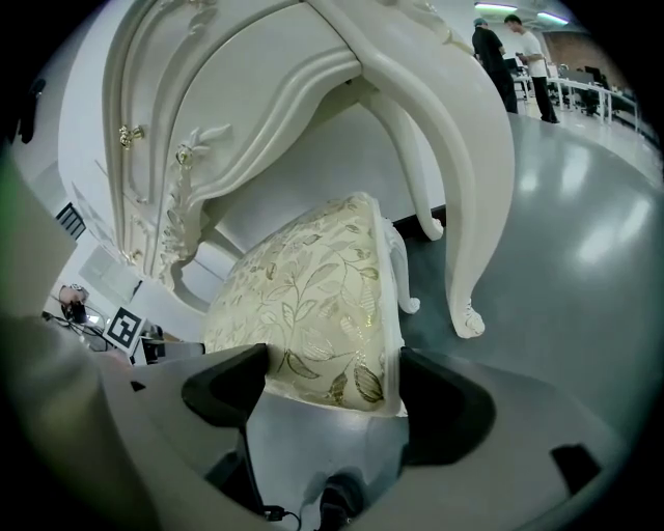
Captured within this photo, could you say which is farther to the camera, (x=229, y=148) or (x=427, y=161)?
(x=427, y=161)

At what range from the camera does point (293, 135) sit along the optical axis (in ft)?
0.359

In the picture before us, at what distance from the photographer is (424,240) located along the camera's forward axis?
1.818 feet

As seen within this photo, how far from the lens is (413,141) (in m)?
0.308

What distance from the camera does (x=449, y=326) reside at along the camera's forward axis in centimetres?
35.4

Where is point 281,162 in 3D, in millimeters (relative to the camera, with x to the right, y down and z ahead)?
(-171, -373, 471)

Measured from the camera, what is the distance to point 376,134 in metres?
0.378

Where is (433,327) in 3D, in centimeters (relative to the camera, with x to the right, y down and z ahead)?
(28.8, 16.4, 37.8)

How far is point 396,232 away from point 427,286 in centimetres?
30.7

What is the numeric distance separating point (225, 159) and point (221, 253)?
0.795 m

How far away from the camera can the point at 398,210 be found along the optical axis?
0.562 meters

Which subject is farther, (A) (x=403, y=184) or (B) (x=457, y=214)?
(A) (x=403, y=184)

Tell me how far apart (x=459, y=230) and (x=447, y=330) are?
0.338 meters

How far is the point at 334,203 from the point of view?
139 mm

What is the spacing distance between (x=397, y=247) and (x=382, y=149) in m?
0.378

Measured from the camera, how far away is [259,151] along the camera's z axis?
0.324ft

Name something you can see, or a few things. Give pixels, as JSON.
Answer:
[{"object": "stool", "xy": [311, 301]}]

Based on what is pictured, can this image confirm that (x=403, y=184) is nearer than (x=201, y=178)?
No
